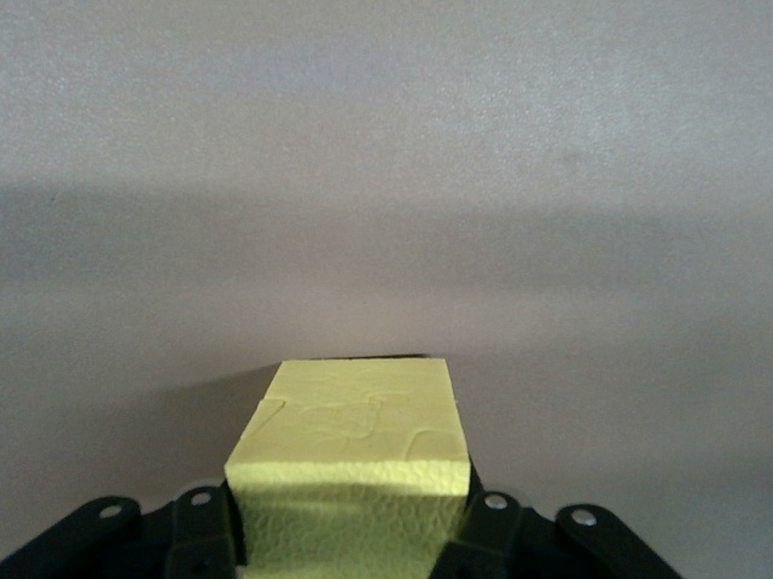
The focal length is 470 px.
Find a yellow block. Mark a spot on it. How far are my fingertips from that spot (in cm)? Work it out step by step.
Where the fingertips would meet: pixel (360, 471), depth: about 16.4 cm
Yellow block: pixel (347, 467), depth: about 11.0 cm
Ahead = object depth - fingertip depth = 11.0 - 16.4 = -5.4 cm
Right of the fingertips: about 0.0 cm
Down from the fingertips: about -2.1 cm
Total distance = sqrt(ahead^2 + right^2 + down^2) = sqrt((-5.4)^2 + 0.0^2 + (-2.1)^2) = 5.8 cm
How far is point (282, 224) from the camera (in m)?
0.155
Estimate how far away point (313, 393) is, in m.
0.143
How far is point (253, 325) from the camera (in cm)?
16.2
